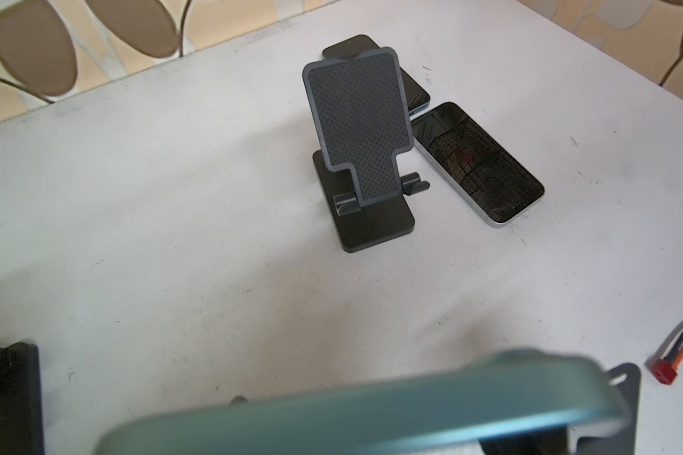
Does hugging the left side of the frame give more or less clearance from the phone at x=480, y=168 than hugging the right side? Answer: More.
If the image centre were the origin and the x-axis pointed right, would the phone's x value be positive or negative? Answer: Positive.
